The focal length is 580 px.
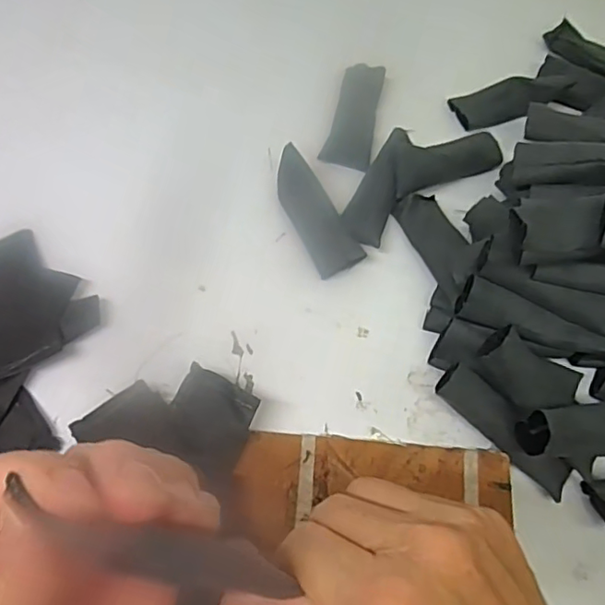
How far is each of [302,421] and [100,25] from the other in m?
0.445

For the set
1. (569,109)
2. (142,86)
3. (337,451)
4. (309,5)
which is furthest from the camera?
(309,5)

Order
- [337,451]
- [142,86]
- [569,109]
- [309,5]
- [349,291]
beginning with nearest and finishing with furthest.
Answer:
[337,451], [349,291], [569,109], [142,86], [309,5]

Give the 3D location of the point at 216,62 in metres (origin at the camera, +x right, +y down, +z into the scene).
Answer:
(-0.091, -0.254, 0.609)

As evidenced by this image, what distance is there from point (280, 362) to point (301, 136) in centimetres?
27.9

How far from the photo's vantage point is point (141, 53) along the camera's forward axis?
58.0cm

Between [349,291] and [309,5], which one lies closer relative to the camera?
[349,291]

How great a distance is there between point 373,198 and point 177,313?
18.0 centimetres

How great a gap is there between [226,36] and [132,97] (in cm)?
12.9

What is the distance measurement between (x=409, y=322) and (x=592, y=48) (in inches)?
13.49

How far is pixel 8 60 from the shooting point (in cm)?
53.7

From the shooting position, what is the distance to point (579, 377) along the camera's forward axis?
1.388 ft

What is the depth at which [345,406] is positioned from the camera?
411 mm

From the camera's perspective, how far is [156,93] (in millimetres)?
575

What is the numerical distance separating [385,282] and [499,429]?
5.42 inches

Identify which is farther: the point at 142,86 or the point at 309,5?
the point at 309,5

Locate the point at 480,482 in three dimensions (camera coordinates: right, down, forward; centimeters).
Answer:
(11.8, 11.9, 38.2)

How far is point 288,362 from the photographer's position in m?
0.422

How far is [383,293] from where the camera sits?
44.8 cm

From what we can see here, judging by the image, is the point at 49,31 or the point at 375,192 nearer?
the point at 375,192

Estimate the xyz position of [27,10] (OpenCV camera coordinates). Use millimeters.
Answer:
(-268, -284, 562)

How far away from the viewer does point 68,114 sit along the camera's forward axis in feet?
1.766

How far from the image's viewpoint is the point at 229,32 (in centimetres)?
61.6
